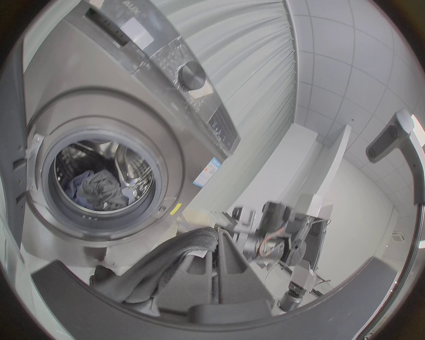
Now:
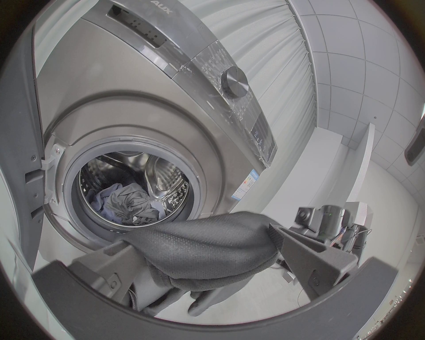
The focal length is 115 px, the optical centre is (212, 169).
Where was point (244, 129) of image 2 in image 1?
[201, 120]
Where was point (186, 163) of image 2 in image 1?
[147, 150]
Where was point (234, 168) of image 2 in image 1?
[194, 156]
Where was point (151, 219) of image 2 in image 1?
[121, 206]
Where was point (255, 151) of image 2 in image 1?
[215, 140]
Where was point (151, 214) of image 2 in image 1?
[120, 200]
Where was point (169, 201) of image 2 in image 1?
[140, 189]
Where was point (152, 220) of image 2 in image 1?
[122, 206]
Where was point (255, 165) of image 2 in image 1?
[216, 154]
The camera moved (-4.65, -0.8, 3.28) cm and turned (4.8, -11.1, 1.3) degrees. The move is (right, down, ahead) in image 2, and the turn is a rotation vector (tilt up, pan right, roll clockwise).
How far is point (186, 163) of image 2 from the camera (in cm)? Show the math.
In image 1: (147, 150)
Lens distortion: too large to triangulate
Depth ≈ 22.8 cm
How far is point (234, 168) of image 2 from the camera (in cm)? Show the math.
In image 1: (194, 156)
Lens distortion: small
With the camera's turn undone = (194, 156) rotated by (-4.8, 11.1, -1.3) degrees = (216, 166)
Parallax in x = 216 − 234 = -18 px
Pixels from centre = 216 − 212 = 4 px
Depth = (focal length × move right − pixels from centre × move ahead) / parallax = (115 × (-4.65) − 4 × 3.28) / (-18) = (-534.75 − 13.12) / (-18) = -547.87 / (-18) = 30.4 cm
